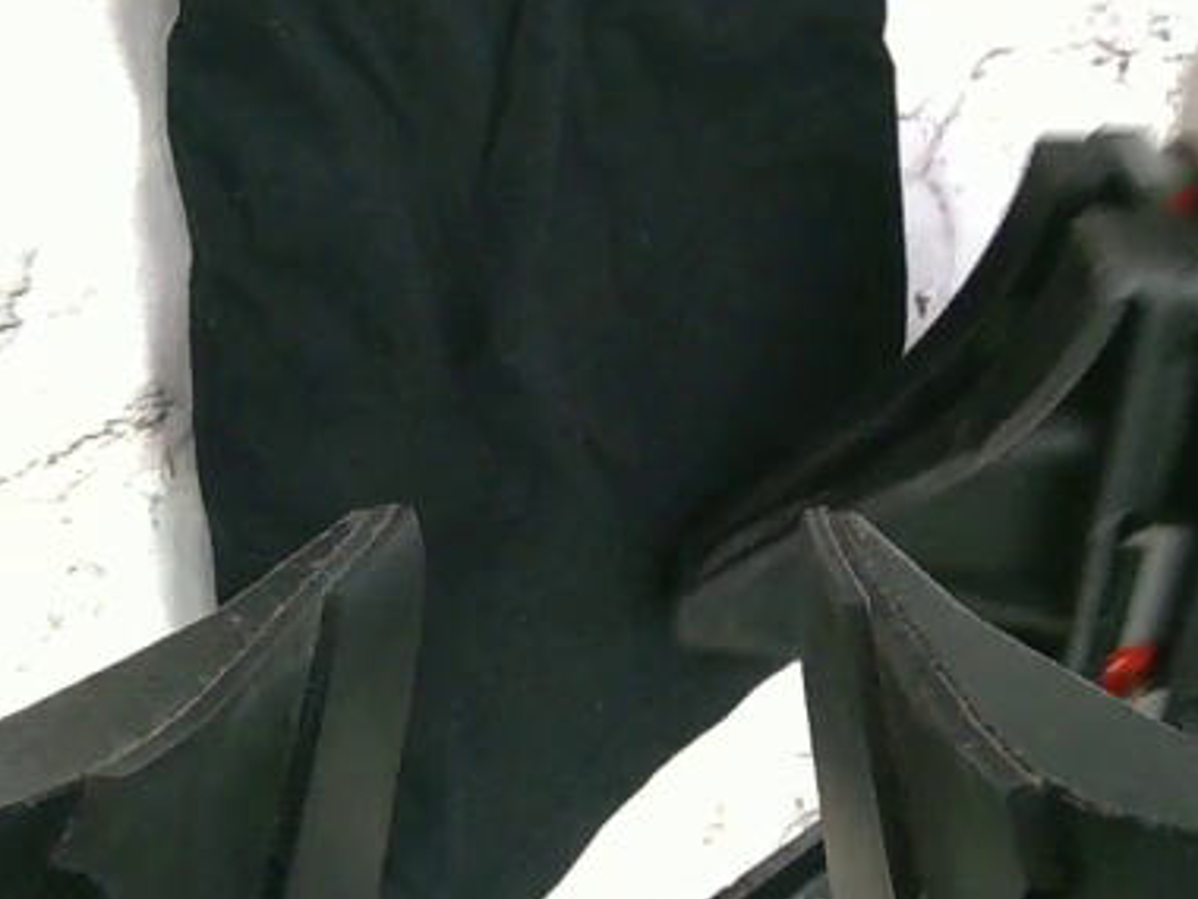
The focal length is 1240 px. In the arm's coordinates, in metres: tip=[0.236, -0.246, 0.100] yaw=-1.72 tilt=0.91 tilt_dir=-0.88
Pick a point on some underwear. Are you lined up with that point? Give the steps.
Underwear: at (537, 108)
Where the gripper would land if lowered straight down: (303, 405)
Error right in the picture ≈ 0.045 m
Error up in the picture ≈ 0.048 m
Picture right, in the arm's axes = (cos(yaw), sin(yaw)) = (cos(-1.72), sin(-1.72)) = (-0.149, -0.989)
Picture up, in the arm's axes = (-sin(yaw), cos(yaw)) = (0.989, -0.149)
Move = error right · picture right + error up · picture up = 0.045 · (-0.149, -0.989) + 0.048 · (0.989, -0.149) = (0.041, -0.052) m
Target = tip + move = (0.236, -0.246) + (0.041, -0.052) = (0.277, -0.298) m
Length of the move = √(0.041² + (-0.052)²) = 0.066 m
Lined up (within 0.02 m)? 0.066 ≥ 0.02, so no
